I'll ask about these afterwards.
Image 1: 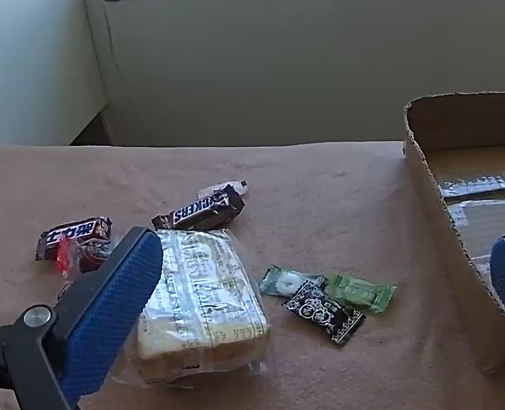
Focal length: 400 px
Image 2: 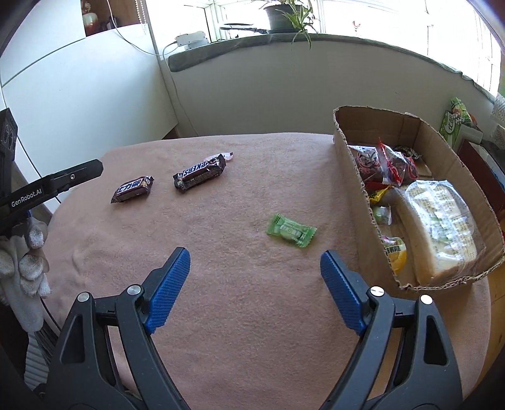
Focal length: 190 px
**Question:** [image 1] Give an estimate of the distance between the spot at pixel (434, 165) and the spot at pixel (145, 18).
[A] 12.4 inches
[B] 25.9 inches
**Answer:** [B]

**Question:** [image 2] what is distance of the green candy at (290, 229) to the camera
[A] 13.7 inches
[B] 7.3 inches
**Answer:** [B]

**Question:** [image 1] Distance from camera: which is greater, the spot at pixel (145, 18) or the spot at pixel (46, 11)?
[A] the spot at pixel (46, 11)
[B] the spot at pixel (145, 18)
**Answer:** [B]

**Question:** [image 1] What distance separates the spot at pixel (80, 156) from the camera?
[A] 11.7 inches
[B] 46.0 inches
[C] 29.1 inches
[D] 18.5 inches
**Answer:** [D]

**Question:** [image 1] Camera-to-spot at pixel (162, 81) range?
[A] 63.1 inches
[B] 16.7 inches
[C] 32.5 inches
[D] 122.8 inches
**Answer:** [C]

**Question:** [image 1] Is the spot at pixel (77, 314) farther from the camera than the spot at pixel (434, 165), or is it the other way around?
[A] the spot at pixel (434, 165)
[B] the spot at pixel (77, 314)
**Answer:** [A]

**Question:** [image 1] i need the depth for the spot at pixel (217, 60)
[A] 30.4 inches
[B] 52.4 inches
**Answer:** [A]

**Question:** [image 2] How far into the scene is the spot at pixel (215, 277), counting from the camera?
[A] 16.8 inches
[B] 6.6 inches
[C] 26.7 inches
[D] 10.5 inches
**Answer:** [B]

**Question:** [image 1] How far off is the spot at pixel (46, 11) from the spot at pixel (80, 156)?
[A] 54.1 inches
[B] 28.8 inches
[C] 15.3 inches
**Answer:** [C]

